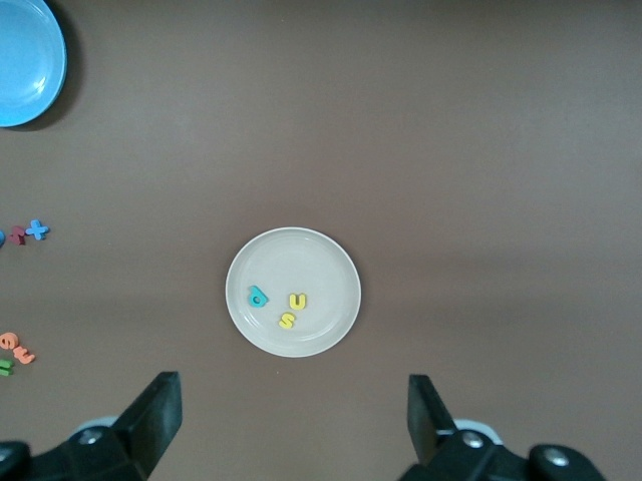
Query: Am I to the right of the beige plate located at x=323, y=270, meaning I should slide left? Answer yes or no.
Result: No
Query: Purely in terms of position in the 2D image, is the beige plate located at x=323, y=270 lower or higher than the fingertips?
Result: Higher
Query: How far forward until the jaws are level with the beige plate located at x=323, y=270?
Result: ~41.5 centimetres
